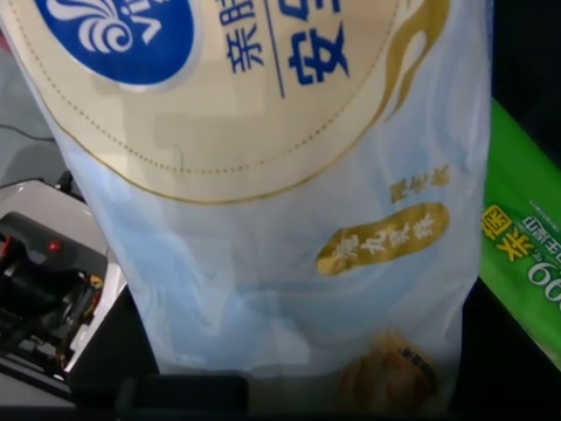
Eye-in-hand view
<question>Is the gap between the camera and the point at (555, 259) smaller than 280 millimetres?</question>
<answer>yes</answer>
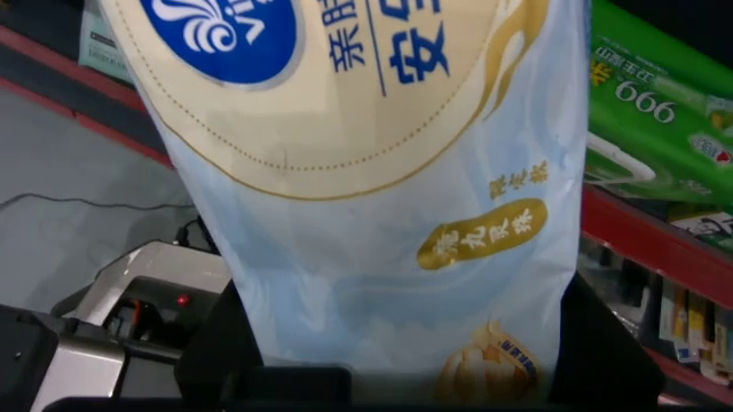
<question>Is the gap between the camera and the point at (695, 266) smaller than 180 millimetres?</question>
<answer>no</answer>
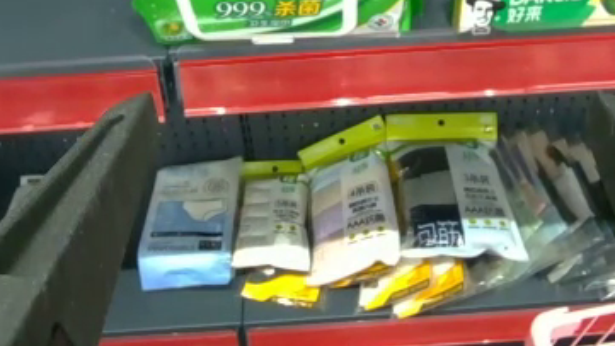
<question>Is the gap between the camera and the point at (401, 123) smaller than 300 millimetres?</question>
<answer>no</answer>
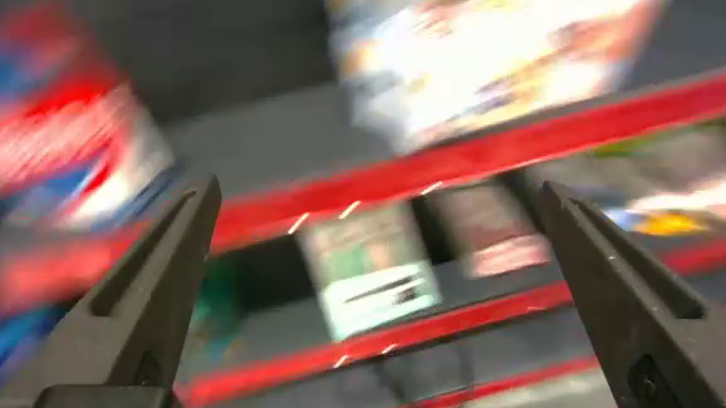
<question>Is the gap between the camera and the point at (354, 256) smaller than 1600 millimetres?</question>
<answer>yes</answer>
